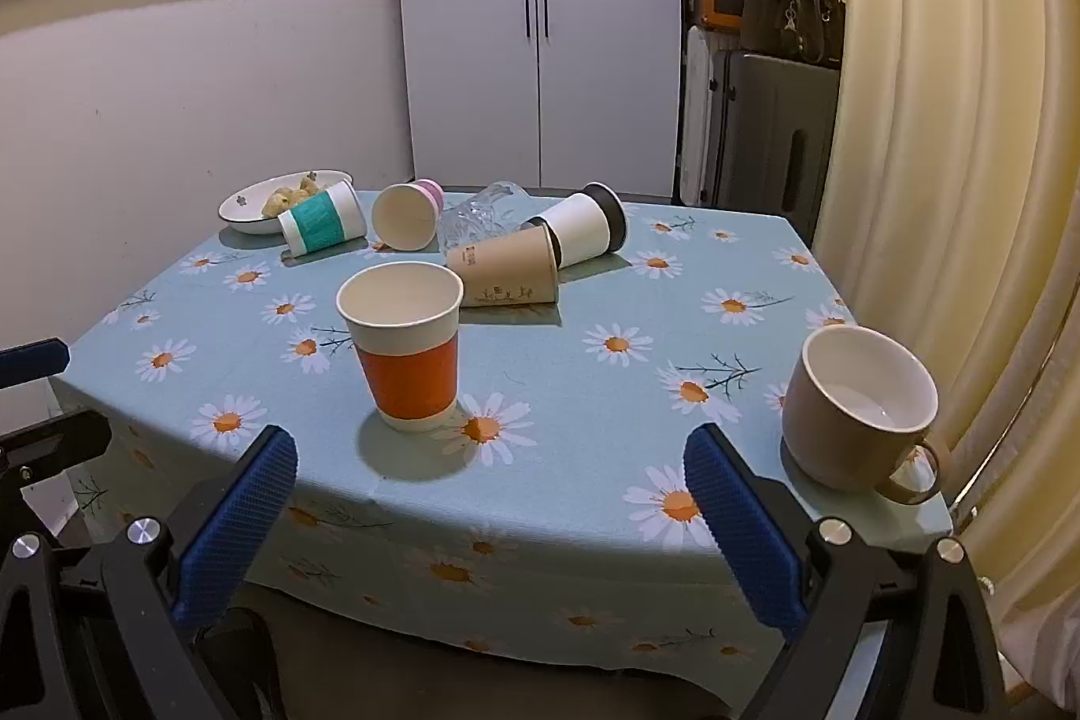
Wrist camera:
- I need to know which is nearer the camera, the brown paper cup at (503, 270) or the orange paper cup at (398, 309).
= orange paper cup
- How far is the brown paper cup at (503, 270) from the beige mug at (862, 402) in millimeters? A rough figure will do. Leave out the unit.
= 295
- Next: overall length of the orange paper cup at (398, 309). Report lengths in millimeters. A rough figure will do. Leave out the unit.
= 105
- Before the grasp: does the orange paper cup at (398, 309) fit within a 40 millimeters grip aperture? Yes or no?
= no
